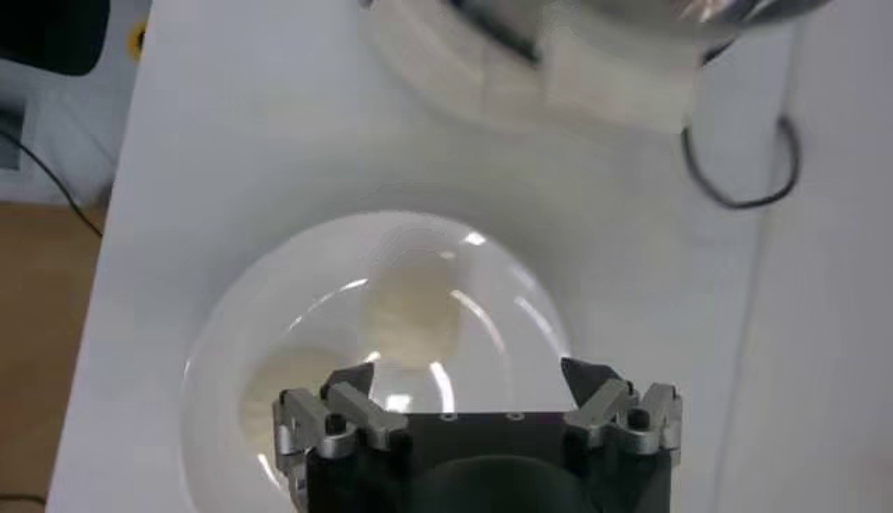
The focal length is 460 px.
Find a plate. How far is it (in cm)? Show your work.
Position in the image: (392, 289)
Endpoints: (180, 413), (536, 282)
Size in pixels = sqrt((536 - 180)^2 + (413 - 282)^2) = 379 px
Real size: about 29.1 cm
Distance from the camera = focal length * real size / size in pixels = 460 * 29.1 / 379 = 35.3 cm
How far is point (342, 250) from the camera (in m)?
0.355
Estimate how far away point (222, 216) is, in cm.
34.8
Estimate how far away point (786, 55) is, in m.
0.496
